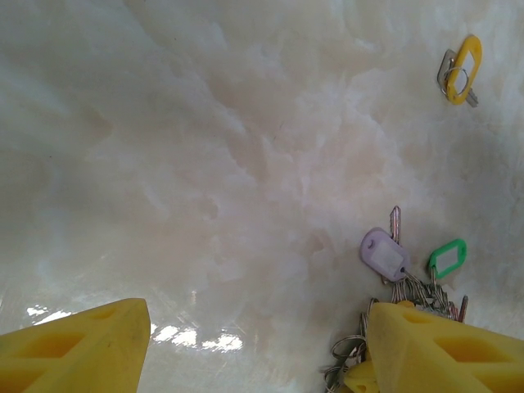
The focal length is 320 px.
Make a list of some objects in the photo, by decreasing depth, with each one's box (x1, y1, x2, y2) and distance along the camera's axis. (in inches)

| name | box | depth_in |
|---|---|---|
| key with green tag | [429, 239, 467, 279] | 9.7 |
| key with purple tag | [360, 206, 410, 282] | 8.1 |
| key with yellow tag | [437, 35, 482, 107] | 8.1 |

